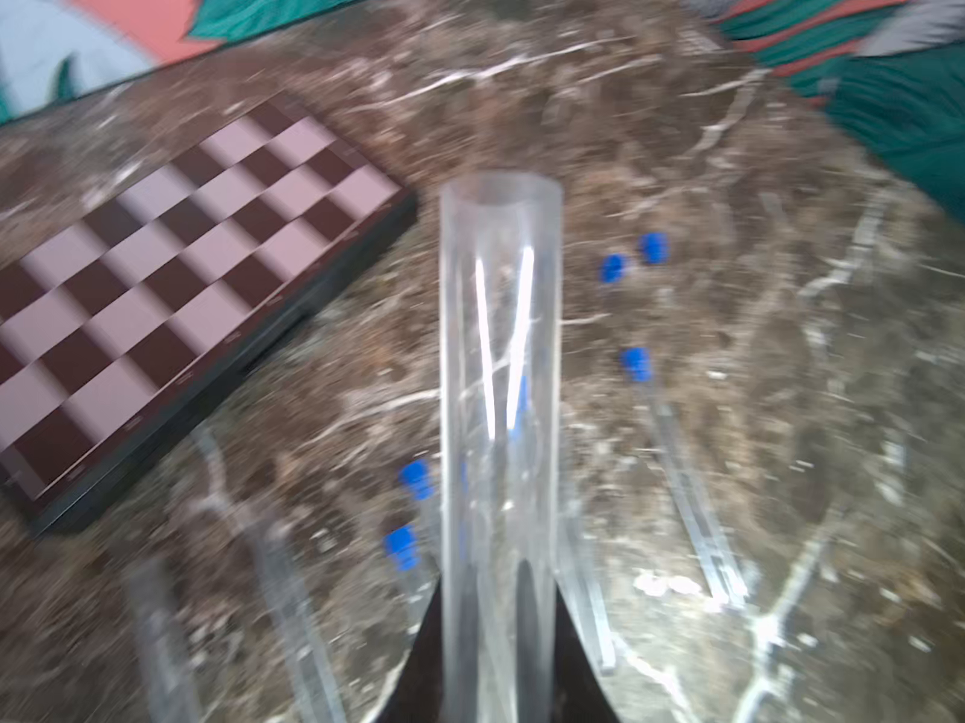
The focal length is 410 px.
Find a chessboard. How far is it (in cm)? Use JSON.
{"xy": [93, 350], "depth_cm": 23.2}
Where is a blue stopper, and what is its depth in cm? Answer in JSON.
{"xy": [635, 357], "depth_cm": 29.0}
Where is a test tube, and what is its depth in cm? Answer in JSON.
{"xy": [687, 490], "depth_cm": 26.7}
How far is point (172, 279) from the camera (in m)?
0.254
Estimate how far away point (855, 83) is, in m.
0.446
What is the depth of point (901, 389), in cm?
31.3
